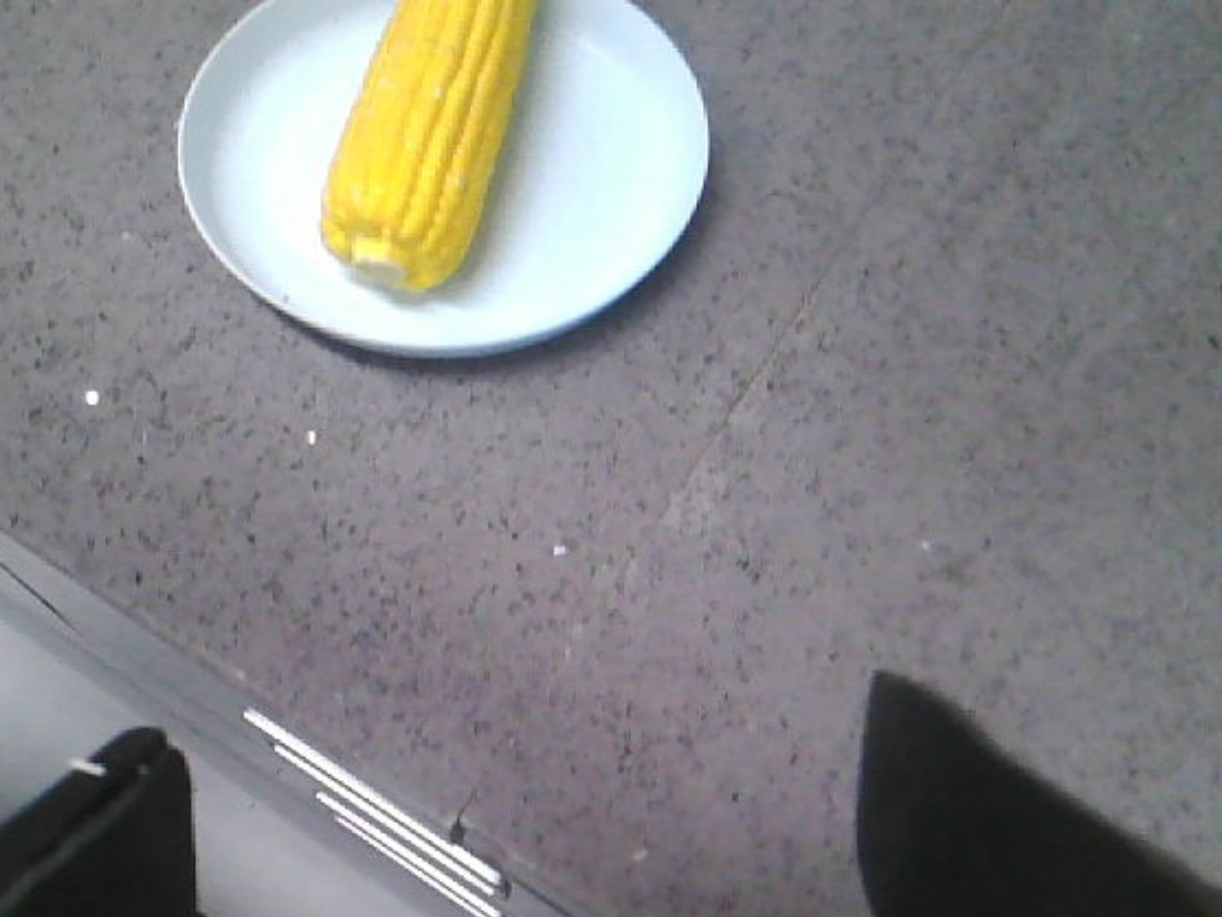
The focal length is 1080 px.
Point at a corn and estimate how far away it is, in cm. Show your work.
Position in the image: (427, 122)
Endpoints: (352, 110), (498, 154)
Span in pixels = sqrt((498 - 352)^2 + (154 - 110)^2) = 152 px
Real span: about 4.9 cm
Distance from the camera = focal length * real span / span in pixels = 1080 * 4.9 / 152 = 34.8 cm
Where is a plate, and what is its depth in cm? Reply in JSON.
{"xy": [598, 181], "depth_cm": 39.3}
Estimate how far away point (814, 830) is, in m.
0.30
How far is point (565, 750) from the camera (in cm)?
30.5
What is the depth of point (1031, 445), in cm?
35.1
